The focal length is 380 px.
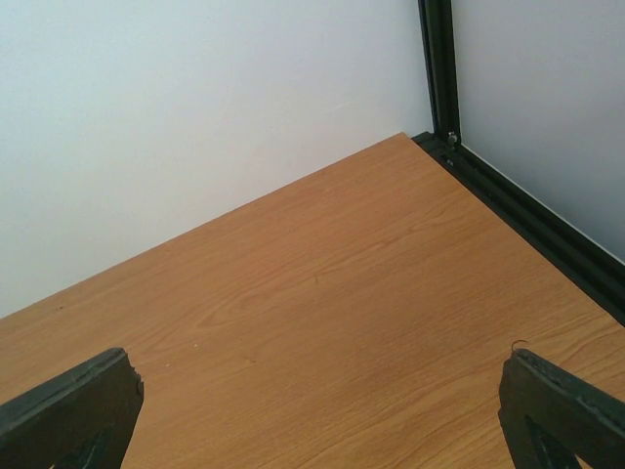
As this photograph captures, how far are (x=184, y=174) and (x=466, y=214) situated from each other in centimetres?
36.6

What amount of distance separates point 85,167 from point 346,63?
35.7 cm

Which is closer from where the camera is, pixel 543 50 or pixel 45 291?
pixel 543 50

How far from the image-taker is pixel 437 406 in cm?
29.7

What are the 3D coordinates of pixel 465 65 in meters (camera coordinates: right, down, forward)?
(0.194, -0.214, 0.483)

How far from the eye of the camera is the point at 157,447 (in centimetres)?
34.9

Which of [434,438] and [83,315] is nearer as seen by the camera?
[434,438]

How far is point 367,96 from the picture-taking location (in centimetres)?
52.6

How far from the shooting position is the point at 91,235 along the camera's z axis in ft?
1.775

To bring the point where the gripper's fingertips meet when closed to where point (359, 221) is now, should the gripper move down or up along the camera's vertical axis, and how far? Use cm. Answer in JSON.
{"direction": "up", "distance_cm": 4.9}

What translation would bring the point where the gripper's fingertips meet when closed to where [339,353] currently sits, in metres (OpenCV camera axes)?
(0.024, 0.078, 0.262)

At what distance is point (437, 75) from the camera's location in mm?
512

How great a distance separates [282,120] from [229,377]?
32.8cm

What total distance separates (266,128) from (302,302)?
0.799 ft

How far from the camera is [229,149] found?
519 millimetres

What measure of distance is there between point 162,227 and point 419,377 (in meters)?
0.419

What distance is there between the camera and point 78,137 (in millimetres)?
455

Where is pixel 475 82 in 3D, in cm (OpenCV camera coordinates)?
(20.4, -19.1, 47.8)

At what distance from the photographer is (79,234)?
53.5 centimetres

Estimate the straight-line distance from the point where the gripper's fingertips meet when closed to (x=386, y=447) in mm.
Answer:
238

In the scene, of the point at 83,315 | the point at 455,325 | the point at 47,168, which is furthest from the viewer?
the point at 83,315

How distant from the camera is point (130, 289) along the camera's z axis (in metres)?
0.529

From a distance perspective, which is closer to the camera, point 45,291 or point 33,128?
point 33,128

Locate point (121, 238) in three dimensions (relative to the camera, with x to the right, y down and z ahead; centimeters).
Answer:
(-28.1, 0.7, 55.8)

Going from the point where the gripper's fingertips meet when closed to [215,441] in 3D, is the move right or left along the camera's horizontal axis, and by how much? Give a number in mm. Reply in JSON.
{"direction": "left", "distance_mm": 88}

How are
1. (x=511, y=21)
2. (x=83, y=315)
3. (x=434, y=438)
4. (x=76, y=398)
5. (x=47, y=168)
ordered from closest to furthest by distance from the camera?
(x=76, y=398) < (x=434, y=438) < (x=511, y=21) < (x=47, y=168) < (x=83, y=315)

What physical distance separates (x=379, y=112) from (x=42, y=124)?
424mm
